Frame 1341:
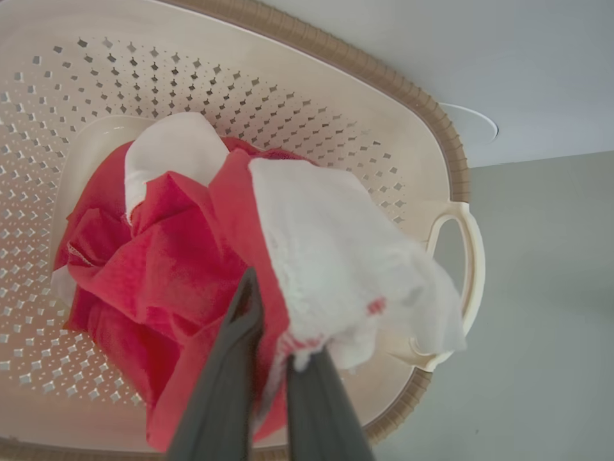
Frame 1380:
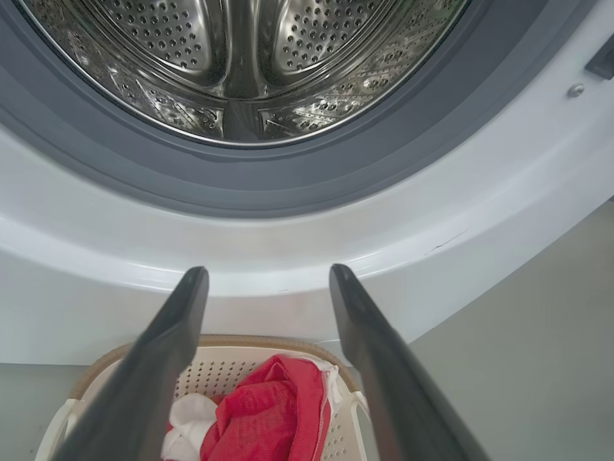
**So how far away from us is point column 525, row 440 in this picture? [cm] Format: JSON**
{"result_cm": 61.3}

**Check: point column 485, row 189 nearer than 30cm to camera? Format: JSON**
{"result": true}

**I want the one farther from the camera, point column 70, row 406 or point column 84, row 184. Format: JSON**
{"result": "point column 70, row 406"}

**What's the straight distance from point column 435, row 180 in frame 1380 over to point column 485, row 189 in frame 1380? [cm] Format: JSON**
{"result_cm": 3.9}

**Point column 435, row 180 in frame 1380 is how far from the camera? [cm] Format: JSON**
{"result_cm": 23.6}

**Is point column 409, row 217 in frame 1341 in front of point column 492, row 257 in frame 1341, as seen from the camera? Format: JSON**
{"result": true}

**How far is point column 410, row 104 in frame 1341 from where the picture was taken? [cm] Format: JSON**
{"result_cm": 21.9}

